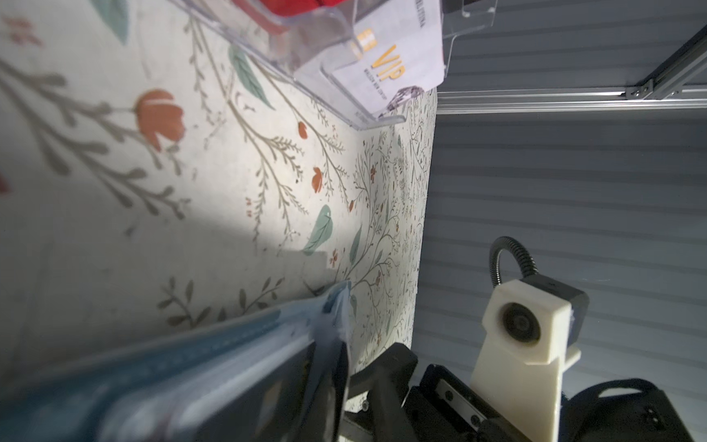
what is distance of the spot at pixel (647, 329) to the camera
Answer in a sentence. Looking through the camera, the spot at pixel (647, 329) is about 56.2 cm away.
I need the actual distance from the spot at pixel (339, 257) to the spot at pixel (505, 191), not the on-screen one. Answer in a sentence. Measured point to point, the spot at pixel (339, 257) and the spot at pixel (505, 191) are 63.5 cm apart.
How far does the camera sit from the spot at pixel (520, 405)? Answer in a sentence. Looking through the camera, the spot at pixel (520, 405) is about 15.5 cm away.
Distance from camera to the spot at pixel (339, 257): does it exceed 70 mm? Yes.
